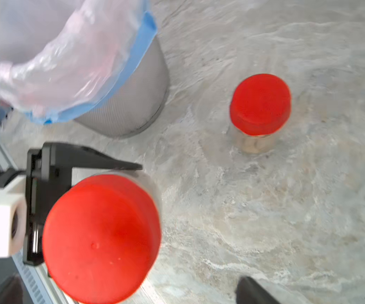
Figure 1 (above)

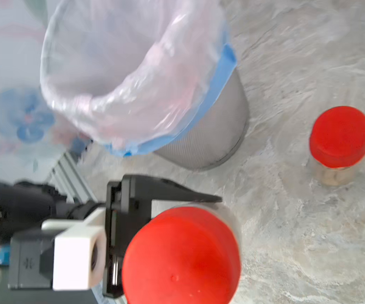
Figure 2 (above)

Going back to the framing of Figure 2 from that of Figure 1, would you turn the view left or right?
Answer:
left
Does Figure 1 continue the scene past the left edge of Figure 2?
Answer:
no
